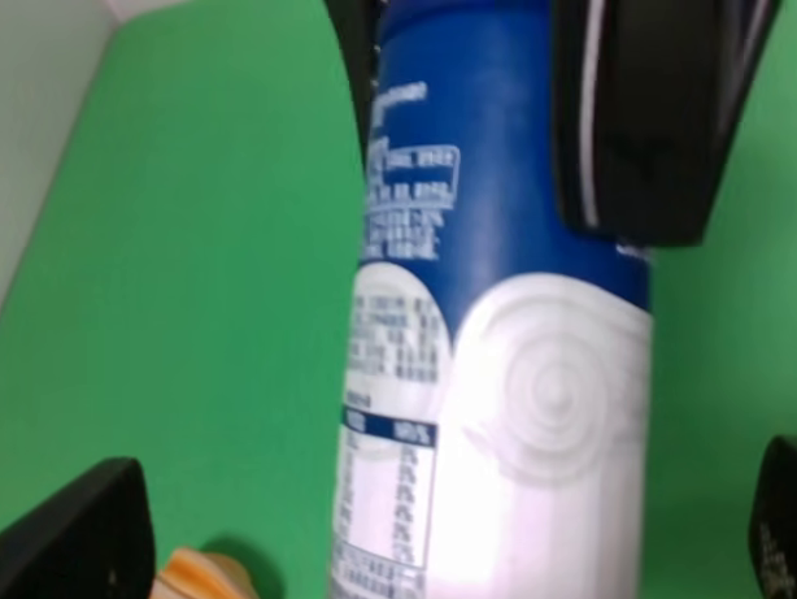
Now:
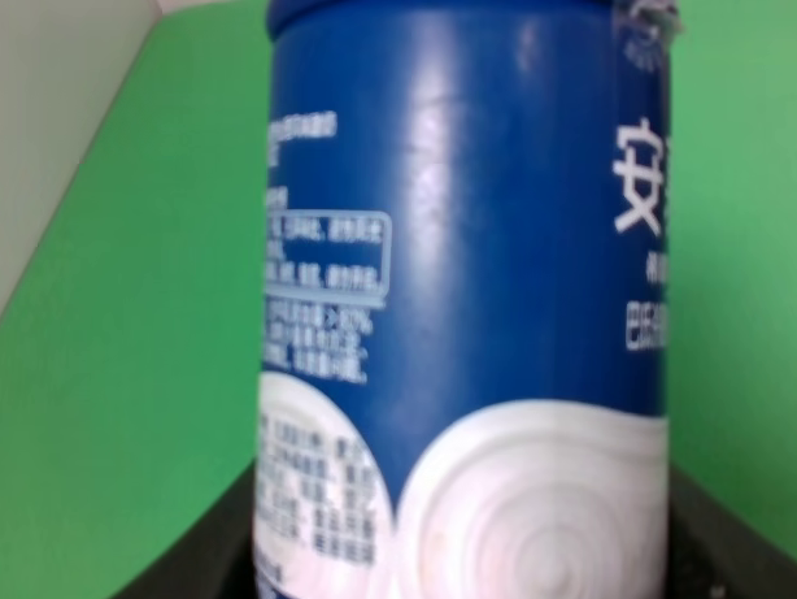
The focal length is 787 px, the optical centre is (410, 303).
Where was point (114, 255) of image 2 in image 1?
[101, 231]
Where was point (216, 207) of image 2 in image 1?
[187, 178]
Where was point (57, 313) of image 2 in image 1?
[55, 288]
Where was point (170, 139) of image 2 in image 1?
[140, 124]
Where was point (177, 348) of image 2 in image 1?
[165, 304]
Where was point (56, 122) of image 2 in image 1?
[35, 119]
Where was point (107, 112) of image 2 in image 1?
[80, 106]
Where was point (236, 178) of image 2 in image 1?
[203, 151]
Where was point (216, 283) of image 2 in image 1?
[193, 244]
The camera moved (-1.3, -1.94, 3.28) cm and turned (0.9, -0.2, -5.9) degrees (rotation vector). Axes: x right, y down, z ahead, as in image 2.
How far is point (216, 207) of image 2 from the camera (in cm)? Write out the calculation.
Match in image 1: (187, 178)
Lens distortion: small
Without the rotation = (187, 178) rotated by (-0.9, 0.2, 5.9) degrees = (204, 169)
Disparity in y = 169 - 207 = -38 px
Pixels from centre = 169 - 303 = -134 px
Depth = (focal length * move down - pixels from centre * move ahead) / disparity = (787 * (-1.94) - (-134) * 3.28) / (-38) = (-1526.78 - (-439.52)) / (-38) = -1087.26 / (-38) = 28.6 cm
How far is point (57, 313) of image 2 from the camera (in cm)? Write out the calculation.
Match in image 1: (55, 288)
Lens distortion: small
Without the rotation = (55, 288) rotated by (-0.9, 0.2, 5.9) degrees = (61, 264)
Disparity in y = 264 - 313 = -49 px
Pixels from centre = 264 - 303 = -39 px
Depth = (focal length * move down - pixels from centre * move ahead) / disparity = (787 * (-1.94) - (-39) * 3.28) / (-49) = (-1526.78 - (-127.92)) / (-49) = -1398.86 / (-49) = 28.5 cm
